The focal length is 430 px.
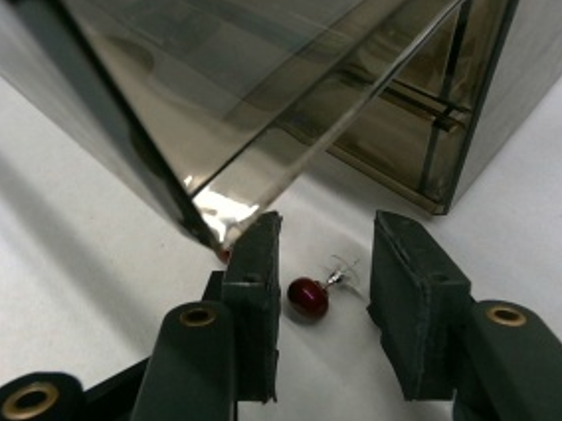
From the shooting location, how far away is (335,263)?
11.7cm

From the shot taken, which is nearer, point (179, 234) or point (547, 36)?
point (547, 36)

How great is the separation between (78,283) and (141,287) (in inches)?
0.78

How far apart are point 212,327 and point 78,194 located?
10.8 cm

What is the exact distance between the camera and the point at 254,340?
0.210 ft

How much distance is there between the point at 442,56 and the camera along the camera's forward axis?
0.079 metres

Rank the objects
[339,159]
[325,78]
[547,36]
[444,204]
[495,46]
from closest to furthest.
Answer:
[325,78] → [495,46] → [547,36] → [444,204] → [339,159]

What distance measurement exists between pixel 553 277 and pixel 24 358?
13.9cm

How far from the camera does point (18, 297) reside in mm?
126

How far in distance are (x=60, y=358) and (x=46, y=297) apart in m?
0.020

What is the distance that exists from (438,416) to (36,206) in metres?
0.135

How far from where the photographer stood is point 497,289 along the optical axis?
106 millimetres

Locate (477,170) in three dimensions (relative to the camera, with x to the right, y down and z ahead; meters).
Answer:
(0.053, -0.011, 0.115)

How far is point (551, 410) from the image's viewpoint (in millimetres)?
46

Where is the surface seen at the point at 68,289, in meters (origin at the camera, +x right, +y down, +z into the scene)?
(-0.061, 0.023, 0.124)

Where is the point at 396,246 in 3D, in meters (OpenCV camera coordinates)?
(0.021, 0.007, 0.079)

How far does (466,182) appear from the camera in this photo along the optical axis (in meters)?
0.111

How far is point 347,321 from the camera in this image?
10.7 cm

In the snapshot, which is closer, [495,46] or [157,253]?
[495,46]

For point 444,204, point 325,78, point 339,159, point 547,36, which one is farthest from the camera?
point 339,159

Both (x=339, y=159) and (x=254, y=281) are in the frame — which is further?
(x=339, y=159)

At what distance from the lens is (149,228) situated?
132 millimetres

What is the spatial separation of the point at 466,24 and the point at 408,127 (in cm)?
3.2
